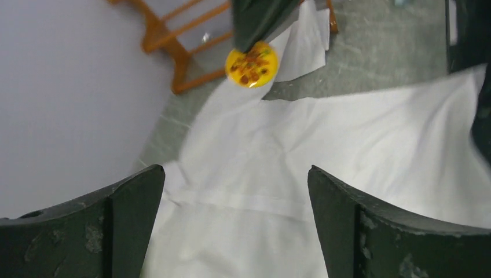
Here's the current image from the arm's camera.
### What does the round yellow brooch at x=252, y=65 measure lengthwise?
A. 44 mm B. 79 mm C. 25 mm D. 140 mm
A

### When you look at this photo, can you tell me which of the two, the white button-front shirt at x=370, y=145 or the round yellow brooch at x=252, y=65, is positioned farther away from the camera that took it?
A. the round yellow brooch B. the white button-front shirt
B

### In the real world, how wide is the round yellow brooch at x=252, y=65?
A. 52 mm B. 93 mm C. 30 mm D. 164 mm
C

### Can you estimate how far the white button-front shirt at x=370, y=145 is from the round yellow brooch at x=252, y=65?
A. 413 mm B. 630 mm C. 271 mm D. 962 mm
C

